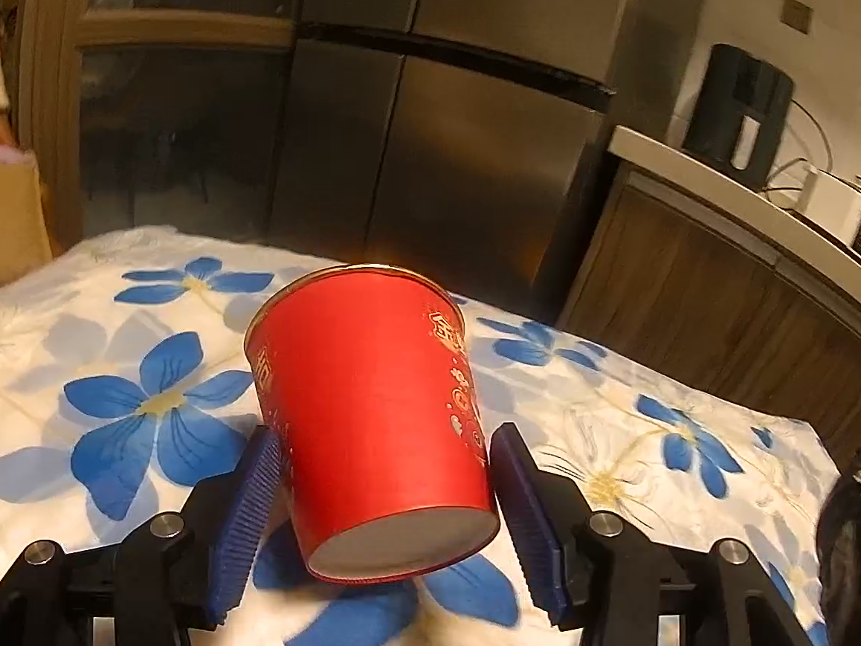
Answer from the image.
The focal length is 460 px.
Hey, how wide's the red paper cup at x=357, y=357? In cm, please. Digits only.
=> 5.4
what is distance of the red paper cup at x=357, y=357 to the camera
In cm, please. Digits only.
=> 12.3
